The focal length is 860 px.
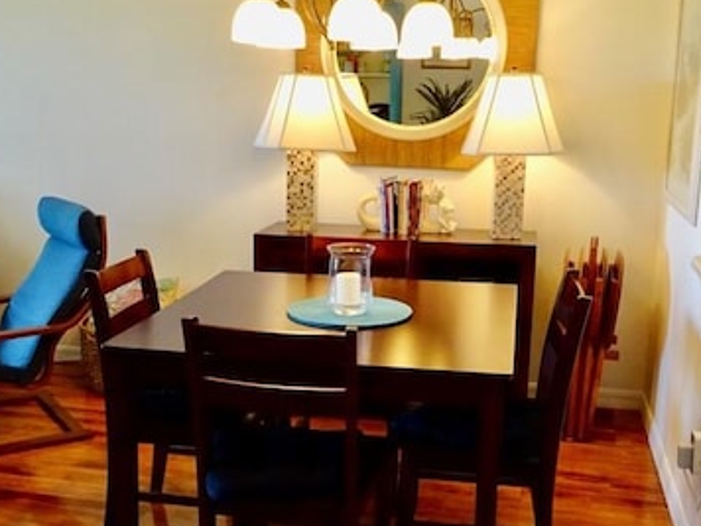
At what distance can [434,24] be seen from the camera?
225 centimetres

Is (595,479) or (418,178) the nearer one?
(595,479)

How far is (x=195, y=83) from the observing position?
400 cm

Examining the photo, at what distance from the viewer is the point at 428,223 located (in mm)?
3713

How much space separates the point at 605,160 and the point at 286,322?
1.97 m

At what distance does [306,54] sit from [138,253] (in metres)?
1.46

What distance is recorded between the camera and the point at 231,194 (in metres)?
4.07

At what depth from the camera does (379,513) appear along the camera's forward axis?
7.72 ft

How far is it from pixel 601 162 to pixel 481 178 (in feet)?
1.68

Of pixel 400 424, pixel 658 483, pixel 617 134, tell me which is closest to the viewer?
pixel 400 424

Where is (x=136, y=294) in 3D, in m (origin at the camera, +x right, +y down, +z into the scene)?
(-0.99, 0.15, 3.94)

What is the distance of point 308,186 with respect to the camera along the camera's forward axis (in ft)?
12.4

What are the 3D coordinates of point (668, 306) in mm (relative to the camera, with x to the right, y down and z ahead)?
(1250, 173, 3416)

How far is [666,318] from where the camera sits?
3.44 metres

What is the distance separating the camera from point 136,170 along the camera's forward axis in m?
4.14

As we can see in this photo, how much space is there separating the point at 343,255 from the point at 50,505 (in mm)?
1355

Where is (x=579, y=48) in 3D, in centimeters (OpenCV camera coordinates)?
(96, -90, 368)

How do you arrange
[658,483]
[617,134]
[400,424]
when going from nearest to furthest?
1. [400,424]
2. [658,483]
3. [617,134]

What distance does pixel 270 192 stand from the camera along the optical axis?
4036 mm

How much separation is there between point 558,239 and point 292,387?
86.7 inches

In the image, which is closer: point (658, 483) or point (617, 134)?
point (658, 483)

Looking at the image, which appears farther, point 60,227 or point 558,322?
point 60,227

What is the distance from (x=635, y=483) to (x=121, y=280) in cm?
196
